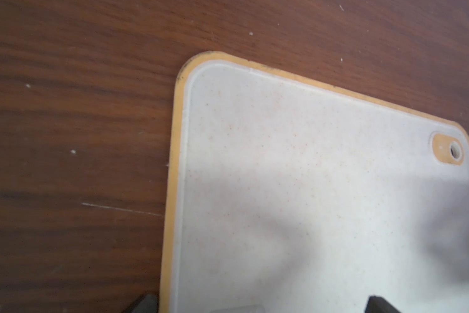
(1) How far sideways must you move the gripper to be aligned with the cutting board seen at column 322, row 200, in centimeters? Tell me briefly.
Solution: 3.8 cm to the right or so.
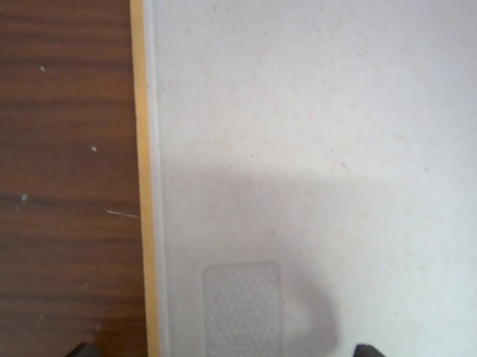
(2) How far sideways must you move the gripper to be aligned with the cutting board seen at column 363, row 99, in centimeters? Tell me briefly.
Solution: 5.5 cm to the right or so.
